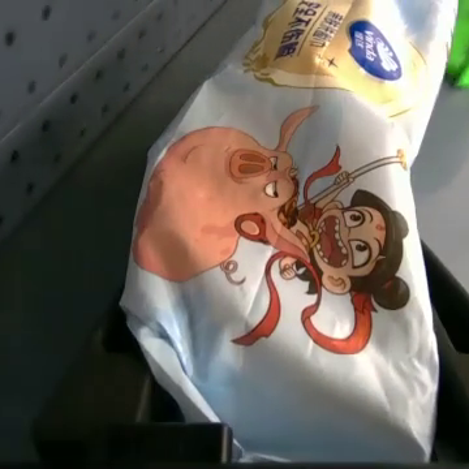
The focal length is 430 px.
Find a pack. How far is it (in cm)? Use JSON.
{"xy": [304, 248], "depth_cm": 10.1}
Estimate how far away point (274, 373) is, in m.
0.09
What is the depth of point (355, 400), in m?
0.08
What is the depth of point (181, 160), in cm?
11.8
